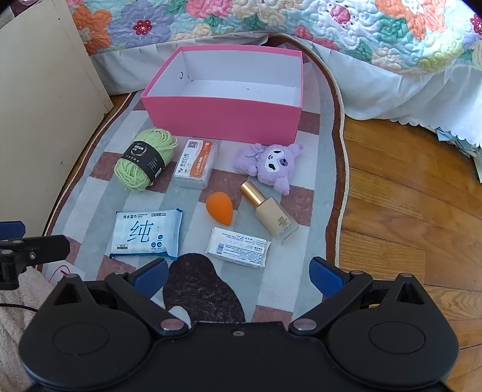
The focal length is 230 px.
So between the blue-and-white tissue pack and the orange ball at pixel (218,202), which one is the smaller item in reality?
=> orange ball
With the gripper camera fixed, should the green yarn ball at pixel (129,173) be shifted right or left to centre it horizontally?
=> right
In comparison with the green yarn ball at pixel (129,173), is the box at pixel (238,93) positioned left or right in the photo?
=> right
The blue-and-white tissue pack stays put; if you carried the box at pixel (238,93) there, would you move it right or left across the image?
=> left
